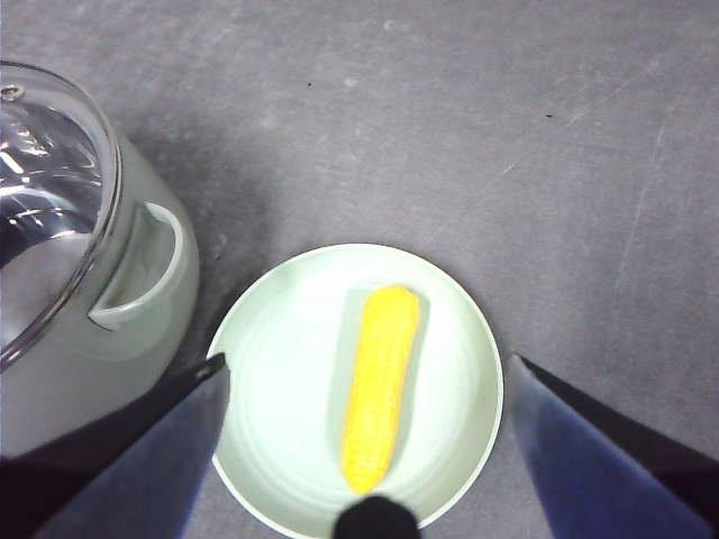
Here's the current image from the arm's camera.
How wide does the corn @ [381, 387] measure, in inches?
I'd estimate 1.2 inches.
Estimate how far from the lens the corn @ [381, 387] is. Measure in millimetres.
Looks like 317 millimetres.
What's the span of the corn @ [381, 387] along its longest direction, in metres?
It measures roughly 0.133 metres.
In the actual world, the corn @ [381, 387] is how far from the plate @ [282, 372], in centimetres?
Approximately 8.3 centimetres.
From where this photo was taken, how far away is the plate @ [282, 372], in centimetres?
Looks like 36.3 centimetres.
